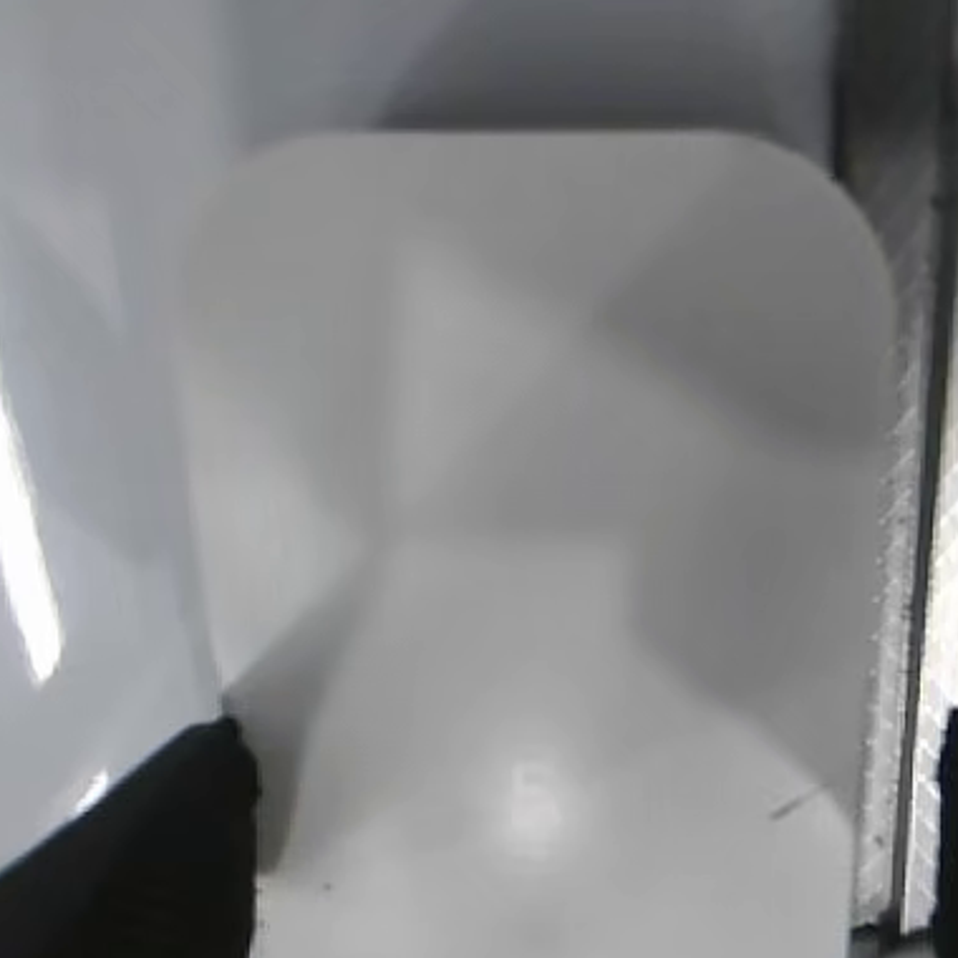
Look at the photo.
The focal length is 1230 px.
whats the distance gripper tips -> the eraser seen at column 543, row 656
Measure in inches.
around 0.7 inches
